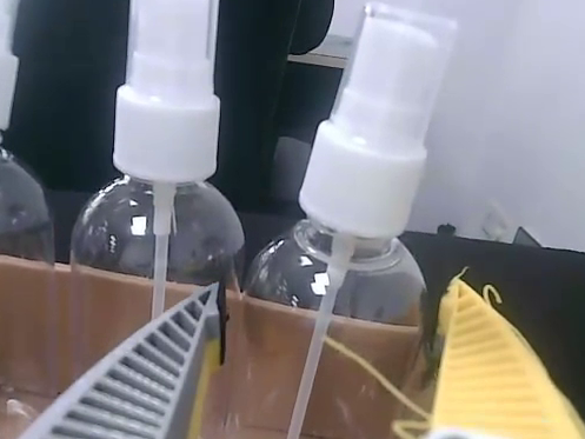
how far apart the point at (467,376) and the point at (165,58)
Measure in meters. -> Looks like 0.082 m.
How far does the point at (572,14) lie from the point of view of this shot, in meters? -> Roughly 1.035 m from the viewpoint.
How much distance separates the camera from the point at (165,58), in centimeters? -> I'd estimate 10.4 cm.
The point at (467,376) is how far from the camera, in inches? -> The depth is 3.8 in.
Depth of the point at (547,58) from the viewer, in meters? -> It's about 1.101 m away.
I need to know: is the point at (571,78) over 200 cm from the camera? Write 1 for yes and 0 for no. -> 0
